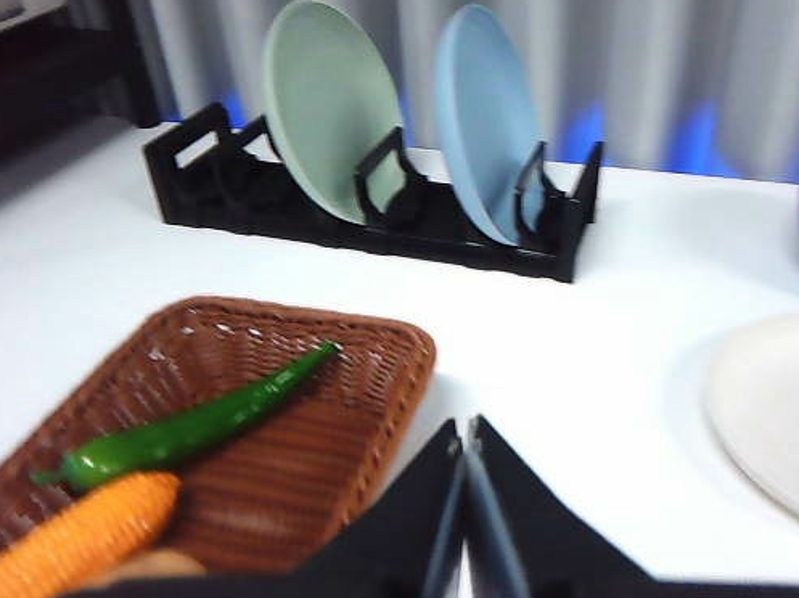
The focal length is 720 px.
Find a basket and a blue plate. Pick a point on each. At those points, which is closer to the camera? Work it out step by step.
Basket: pixel (266, 497), depth ≈ 41.7 cm
Blue plate: pixel (487, 119), depth ≈ 64.4 cm
Compare the depths: 41.7 < 64.4
Closer: basket
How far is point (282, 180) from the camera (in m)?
0.733
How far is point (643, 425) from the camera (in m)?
0.479
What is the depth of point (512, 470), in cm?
10.7
